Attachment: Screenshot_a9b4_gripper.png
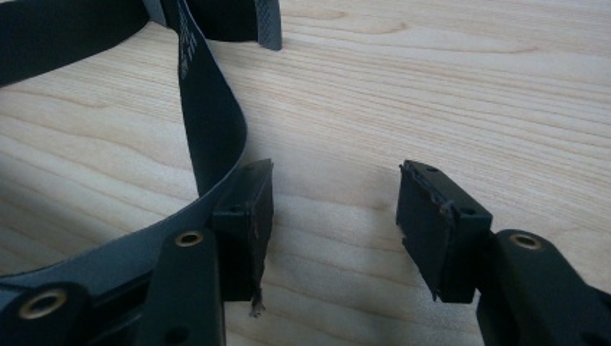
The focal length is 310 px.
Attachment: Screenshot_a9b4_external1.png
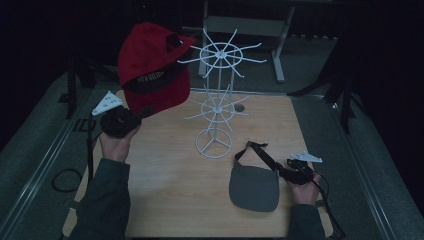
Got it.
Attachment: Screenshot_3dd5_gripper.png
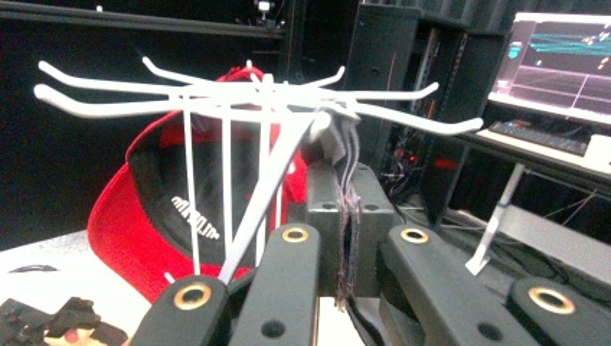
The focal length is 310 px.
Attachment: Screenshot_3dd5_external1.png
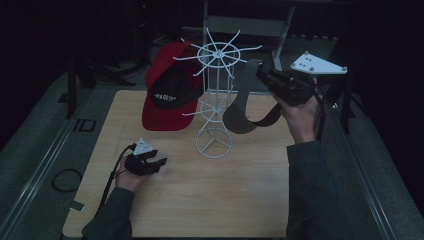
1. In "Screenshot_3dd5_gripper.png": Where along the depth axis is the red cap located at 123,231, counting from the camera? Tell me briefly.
Somewhere near 35.4 cm.
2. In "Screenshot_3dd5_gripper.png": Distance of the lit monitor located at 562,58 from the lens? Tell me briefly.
It's about 116.8 cm away.
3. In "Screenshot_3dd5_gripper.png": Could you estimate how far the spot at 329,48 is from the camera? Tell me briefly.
Maybe 147.7 cm.
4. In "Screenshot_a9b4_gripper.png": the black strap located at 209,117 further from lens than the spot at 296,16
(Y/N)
N.
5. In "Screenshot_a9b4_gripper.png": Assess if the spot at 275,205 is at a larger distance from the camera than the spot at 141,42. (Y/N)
N.
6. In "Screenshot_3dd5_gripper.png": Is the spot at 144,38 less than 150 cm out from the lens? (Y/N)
Y.
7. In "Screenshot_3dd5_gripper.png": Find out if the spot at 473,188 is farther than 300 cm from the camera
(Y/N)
N.
